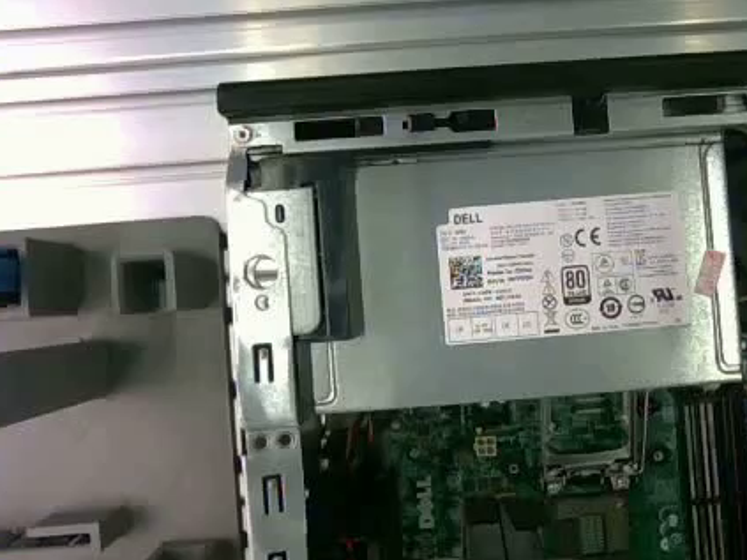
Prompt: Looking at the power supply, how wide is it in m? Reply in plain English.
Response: 0.108 m or so.

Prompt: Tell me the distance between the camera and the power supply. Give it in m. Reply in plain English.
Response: Depth: 0.221 m.

